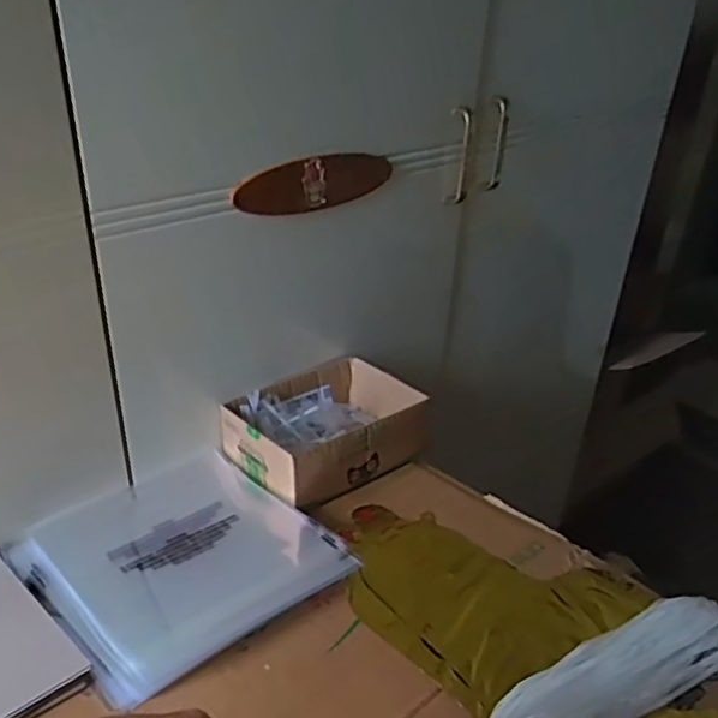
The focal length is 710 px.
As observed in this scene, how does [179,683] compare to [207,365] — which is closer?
[179,683]

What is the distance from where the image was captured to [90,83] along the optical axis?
652 mm

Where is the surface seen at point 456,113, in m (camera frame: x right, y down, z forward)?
(0.104, -0.263, 0.806)

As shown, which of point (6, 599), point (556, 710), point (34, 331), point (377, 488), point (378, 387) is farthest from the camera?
point (378, 387)

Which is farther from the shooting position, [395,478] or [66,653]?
[395,478]

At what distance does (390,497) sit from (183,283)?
0.34 meters

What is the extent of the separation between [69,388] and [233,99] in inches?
12.64

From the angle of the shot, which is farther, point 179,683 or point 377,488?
point 377,488

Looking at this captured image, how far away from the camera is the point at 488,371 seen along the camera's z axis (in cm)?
143.1

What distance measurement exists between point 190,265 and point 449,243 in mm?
313

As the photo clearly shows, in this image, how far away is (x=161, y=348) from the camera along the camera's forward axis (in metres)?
0.82

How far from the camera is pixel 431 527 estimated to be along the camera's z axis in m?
0.68

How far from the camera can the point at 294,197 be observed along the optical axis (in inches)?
27.03

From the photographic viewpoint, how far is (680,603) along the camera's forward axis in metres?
0.59

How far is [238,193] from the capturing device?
64.0 centimetres

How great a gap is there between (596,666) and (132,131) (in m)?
0.61

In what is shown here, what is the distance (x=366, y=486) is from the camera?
2.428 ft

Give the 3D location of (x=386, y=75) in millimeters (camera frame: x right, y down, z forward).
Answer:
(26, -292, 773)

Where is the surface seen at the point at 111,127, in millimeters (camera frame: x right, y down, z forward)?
(-229, -211, 669)

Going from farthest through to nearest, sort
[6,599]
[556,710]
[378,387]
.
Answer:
1. [378,387]
2. [6,599]
3. [556,710]

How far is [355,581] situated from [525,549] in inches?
6.62

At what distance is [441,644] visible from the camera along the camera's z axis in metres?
0.55

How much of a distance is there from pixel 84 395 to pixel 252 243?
269 millimetres
